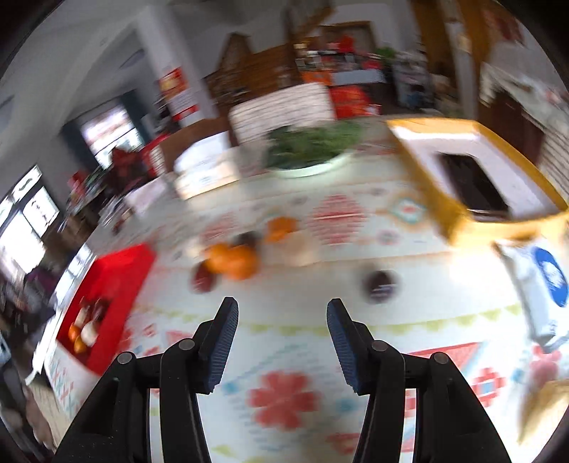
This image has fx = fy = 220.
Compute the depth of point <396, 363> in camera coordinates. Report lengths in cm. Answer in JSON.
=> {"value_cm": 6.1}
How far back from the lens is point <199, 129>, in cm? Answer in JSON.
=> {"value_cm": 83.8}
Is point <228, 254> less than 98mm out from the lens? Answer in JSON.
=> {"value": false}
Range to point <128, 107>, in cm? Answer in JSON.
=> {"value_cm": 438.7}
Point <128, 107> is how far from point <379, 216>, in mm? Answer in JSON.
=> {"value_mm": 7564}
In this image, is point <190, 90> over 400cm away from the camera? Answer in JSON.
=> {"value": false}
